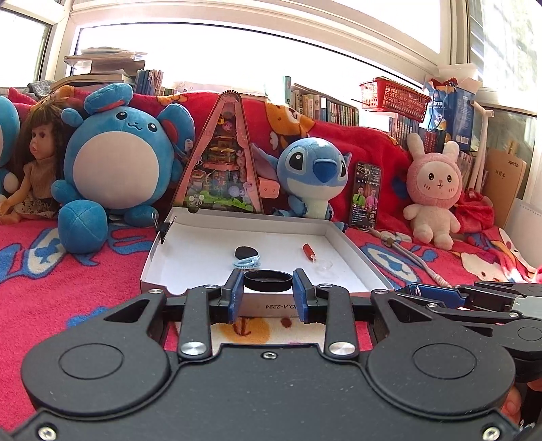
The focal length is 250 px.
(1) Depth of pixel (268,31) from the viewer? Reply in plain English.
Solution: Relative to the camera, pixel (268,31) sits at a depth of 61.2 centimetres.
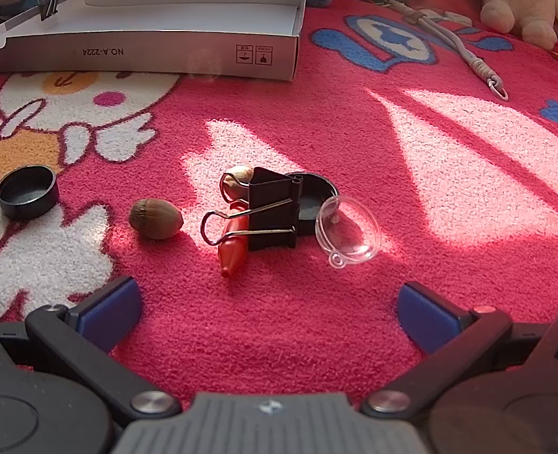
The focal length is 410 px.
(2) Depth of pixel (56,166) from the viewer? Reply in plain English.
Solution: Relative to the camera, pixel (56,166) sits at a depth of 19.8 centimetres.
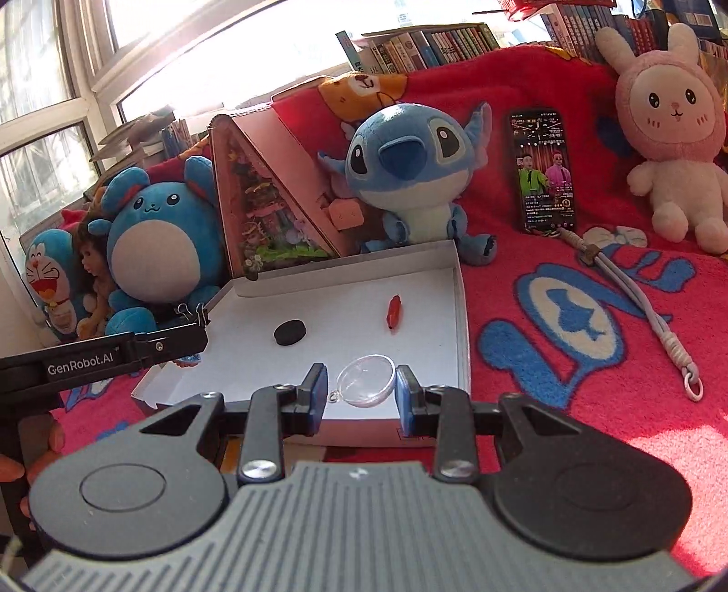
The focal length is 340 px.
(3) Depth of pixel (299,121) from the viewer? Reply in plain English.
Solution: Relative to the camera, pixel (299,121) sits at a depth of 42.5 centimetres.
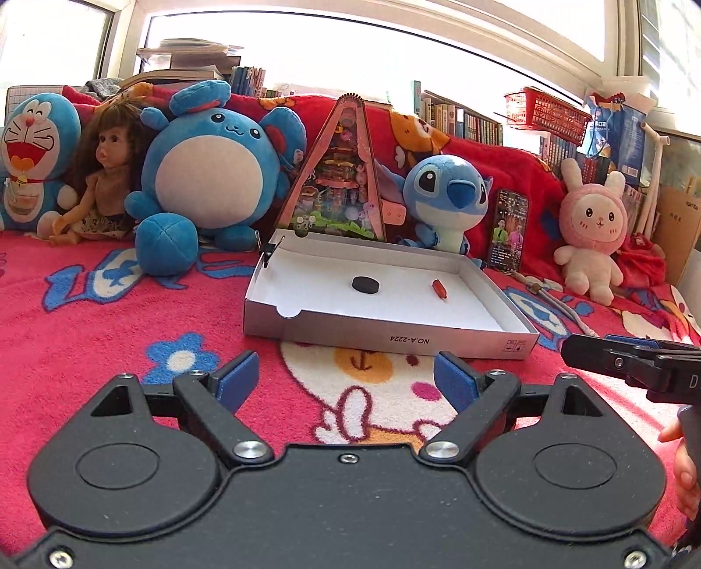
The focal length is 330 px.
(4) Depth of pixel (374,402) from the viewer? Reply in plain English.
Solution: Relative to the camera, pixel (374,402) sits at a depth of 22.9 centimetres.
